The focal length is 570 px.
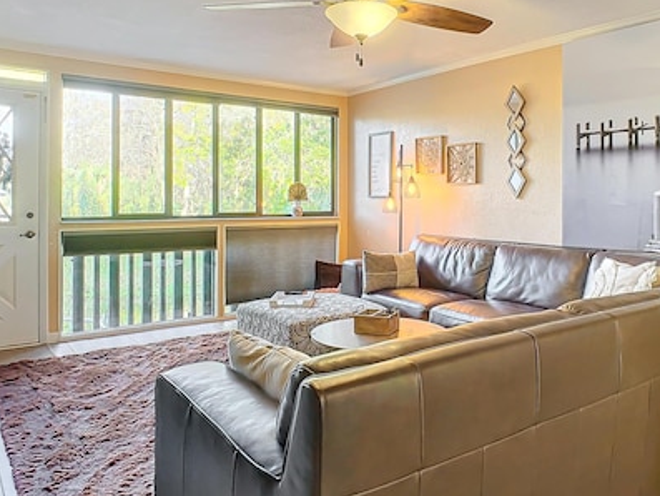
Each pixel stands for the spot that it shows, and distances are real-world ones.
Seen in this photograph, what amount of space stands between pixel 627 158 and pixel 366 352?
10.3 ft

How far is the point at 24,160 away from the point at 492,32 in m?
3.81

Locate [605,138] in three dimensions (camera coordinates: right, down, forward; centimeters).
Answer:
(194, -76, 376)

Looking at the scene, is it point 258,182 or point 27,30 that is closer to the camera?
point 27,30

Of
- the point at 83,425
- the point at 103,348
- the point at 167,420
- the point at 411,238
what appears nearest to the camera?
the point at 167,420

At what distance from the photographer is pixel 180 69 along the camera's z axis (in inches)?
208

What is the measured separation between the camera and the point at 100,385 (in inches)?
150

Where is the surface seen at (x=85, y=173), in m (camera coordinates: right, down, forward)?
(-2.08, -0.65, 5.05)

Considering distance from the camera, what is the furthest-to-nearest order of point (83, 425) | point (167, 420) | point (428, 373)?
point (83, 425) → point (167, 420) → point (428, 373)

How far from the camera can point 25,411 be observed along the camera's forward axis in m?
3.41

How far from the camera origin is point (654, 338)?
70.8 inches

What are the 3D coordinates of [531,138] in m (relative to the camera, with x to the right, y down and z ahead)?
(1.61, -0.87, 4.34)

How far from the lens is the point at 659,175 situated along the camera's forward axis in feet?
11.4

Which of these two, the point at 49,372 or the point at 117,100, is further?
the point at 117,100

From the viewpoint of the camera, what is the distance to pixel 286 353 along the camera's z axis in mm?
1761

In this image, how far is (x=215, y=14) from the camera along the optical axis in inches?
145

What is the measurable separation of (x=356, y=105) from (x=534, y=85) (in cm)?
246

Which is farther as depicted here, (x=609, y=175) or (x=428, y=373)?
(x=609, y=175)

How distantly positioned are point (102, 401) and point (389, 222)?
328cm

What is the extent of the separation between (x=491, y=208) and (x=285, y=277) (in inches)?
93.1

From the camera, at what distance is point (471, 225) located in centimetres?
495

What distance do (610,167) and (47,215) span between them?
4.40 metres

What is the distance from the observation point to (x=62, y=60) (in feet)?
15.8
